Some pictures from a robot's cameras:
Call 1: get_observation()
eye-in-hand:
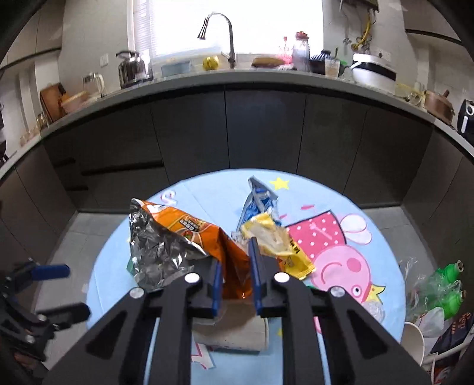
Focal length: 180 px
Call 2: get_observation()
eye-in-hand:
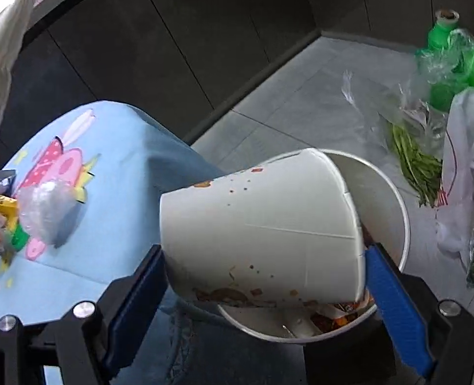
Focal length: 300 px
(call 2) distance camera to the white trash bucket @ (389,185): 9.7 inches
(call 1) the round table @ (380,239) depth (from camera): 10.7 inches
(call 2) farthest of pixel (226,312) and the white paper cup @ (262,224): pixel (226,312)
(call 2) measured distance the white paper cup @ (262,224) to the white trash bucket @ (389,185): 7.2 inches
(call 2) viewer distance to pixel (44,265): 9.4 inches
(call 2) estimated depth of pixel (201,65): 42.6 inches
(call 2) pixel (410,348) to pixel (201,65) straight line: 45.7 inches
